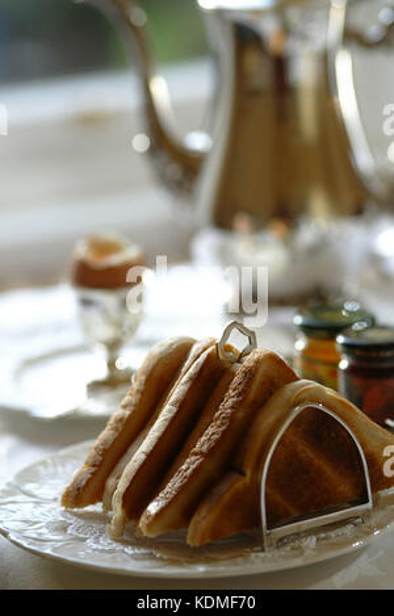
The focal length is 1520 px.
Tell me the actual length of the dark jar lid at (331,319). 1.6 inches.
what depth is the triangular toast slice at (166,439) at 26.3 inches.
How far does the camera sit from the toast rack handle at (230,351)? 26.9 inches.
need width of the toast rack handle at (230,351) 0.7 inches.
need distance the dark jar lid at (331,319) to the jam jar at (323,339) 0.4 inches.
